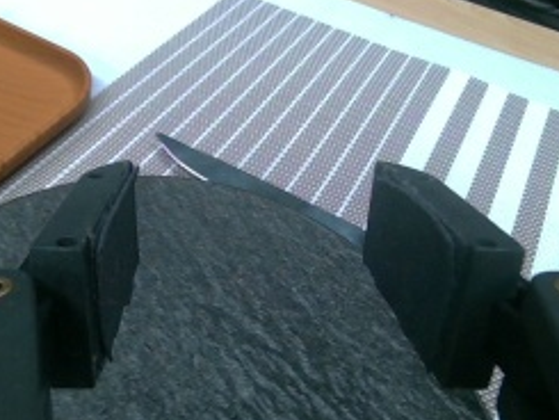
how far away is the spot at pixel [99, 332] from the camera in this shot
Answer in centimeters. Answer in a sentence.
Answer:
That's 7.3 cm.
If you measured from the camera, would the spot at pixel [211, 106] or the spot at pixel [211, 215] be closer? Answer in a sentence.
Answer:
The nearer one is the spot at pixel [211, 215].
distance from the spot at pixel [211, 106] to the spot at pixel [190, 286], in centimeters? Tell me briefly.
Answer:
Close to 11.3 cm.
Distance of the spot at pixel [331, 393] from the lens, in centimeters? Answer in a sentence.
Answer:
Its depth is about 16.4 cm.
